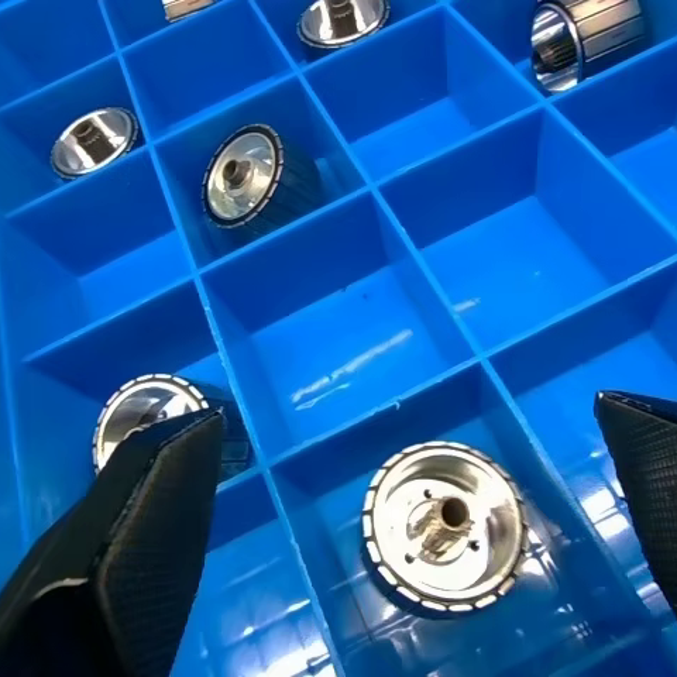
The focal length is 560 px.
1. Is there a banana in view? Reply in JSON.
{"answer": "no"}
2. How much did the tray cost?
The photo can't show what the tray cost.
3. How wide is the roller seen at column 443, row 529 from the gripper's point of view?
3.5cm
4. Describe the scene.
A blue plastic tray is divided into a grid of compartments, some empty and some holding a shiny, round metal part with a segmented rim. Two dark, textured gripper fingers reach in from the lower left and the right edge.
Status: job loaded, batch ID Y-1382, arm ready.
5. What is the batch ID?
Y-1382
